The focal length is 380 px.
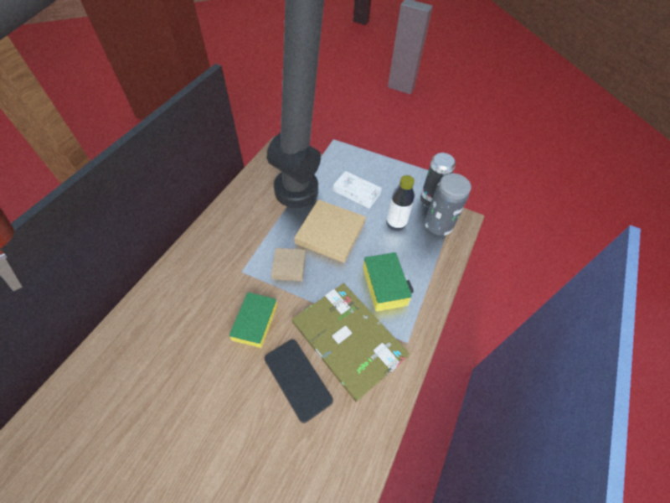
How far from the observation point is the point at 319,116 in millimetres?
2522

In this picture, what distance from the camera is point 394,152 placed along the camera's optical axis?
2.348 metres

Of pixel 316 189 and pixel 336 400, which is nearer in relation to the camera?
pixel 336 400

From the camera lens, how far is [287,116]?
76.1 cm

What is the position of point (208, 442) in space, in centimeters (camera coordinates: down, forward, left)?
(32.1, 64.0, 21.3)

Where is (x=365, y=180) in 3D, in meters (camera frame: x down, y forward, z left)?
(-0.178, 0.955, -0.077)

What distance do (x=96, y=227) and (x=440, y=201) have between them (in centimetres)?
75.0

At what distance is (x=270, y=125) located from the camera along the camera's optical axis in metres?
2.459

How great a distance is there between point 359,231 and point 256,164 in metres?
0.348

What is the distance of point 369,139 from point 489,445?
186.1 cm

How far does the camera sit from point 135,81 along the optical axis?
217.5 cm

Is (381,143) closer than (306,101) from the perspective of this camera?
No

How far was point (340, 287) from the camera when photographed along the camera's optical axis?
79.1 centimetres

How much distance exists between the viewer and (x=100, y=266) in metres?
0.885

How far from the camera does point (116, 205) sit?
0.860 m

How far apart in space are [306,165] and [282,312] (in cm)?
32.2

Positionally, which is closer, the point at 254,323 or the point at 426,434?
the point at 254,323
